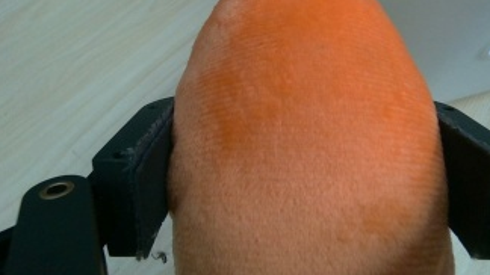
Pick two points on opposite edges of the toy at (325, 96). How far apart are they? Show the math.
Actual span ~ 6.3 cm
Edge pixels: (176, 96), (430, 96)
Apparent span = 430 - 176 = 254 px
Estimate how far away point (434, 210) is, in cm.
6.8
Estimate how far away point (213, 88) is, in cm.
7.5
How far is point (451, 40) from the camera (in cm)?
16.7
